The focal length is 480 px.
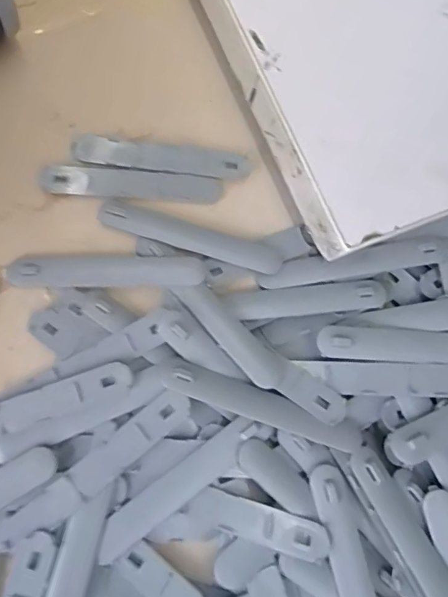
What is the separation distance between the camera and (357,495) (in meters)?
0.228

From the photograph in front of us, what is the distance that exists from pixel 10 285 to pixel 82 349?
0.048 meters

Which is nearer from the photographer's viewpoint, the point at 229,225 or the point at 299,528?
the point at 299,528

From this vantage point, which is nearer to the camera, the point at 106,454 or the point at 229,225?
the point at 106,454

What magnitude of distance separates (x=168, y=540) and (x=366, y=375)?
0.116 m

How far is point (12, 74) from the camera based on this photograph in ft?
0.784

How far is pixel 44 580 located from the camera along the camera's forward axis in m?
0.202

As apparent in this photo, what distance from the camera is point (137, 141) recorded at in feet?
0.816

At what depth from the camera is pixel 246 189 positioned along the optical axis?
10.13 inches

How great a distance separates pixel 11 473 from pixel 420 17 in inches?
14.33

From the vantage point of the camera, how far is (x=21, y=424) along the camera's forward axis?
209 mm

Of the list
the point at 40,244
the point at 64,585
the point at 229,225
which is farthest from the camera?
the point at 229,225

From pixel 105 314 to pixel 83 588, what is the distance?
11.3 centimetres

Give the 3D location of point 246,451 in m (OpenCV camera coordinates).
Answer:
(0.008, 0.066, 0.223)

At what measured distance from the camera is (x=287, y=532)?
0.725 feet

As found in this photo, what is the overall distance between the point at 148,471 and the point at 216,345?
6.4 cm

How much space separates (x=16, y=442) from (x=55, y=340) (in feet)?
0.152

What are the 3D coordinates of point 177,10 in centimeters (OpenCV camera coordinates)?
(-2.8, -17.3, 26.8)

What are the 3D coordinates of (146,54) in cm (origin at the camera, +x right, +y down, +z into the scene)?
(-4.5, -14.2, 26.0)

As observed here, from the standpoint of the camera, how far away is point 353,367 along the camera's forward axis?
239 millimetres

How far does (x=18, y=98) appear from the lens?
0.236 meters

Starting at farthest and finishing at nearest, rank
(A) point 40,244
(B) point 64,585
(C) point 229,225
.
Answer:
(C) point 229,225 → (A) point 40,244 → (B) point 64,585
